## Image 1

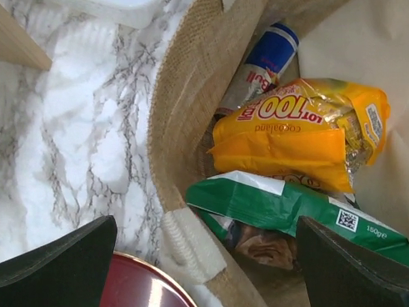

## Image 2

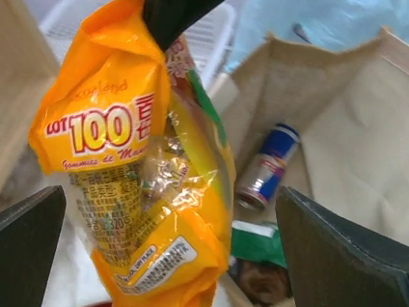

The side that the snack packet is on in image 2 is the left.
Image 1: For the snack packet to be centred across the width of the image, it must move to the left.
